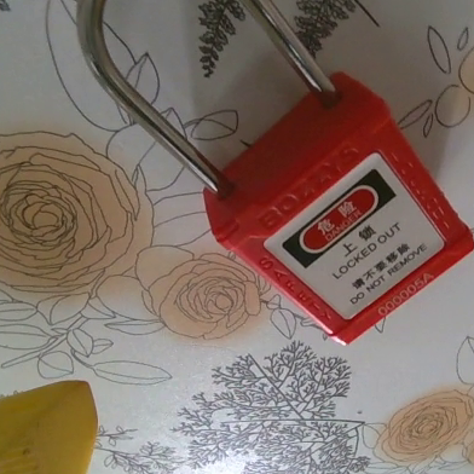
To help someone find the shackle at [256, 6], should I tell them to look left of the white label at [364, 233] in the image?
yes
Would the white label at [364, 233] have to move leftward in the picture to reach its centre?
yes
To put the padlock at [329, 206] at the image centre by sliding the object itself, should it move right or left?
left
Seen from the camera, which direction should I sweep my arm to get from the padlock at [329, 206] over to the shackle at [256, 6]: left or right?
left
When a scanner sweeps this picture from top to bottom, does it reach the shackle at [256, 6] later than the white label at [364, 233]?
no
